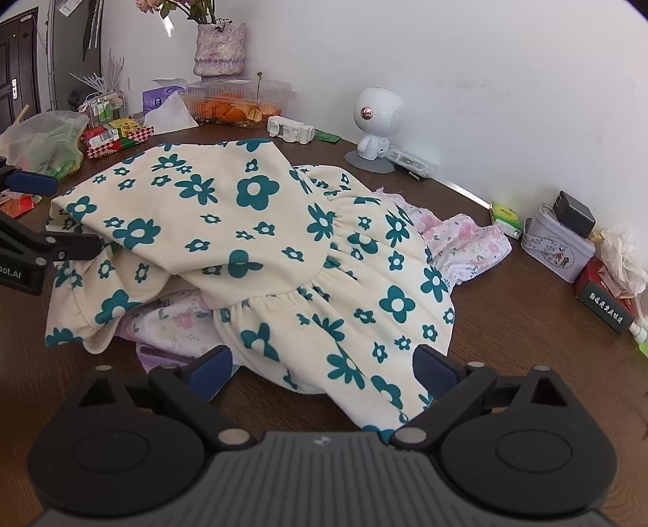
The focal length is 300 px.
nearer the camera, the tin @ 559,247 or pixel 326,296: Pixel 326,296
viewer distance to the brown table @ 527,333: 0.25 meters
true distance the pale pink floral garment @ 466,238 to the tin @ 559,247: 0.16 meters
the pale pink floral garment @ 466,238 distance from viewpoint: 0.31 meters
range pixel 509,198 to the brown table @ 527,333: 0.26 meters
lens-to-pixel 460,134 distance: 0.42 meters
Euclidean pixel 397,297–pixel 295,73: 0.60 meters
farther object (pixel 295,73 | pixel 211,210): Pixel 295,73
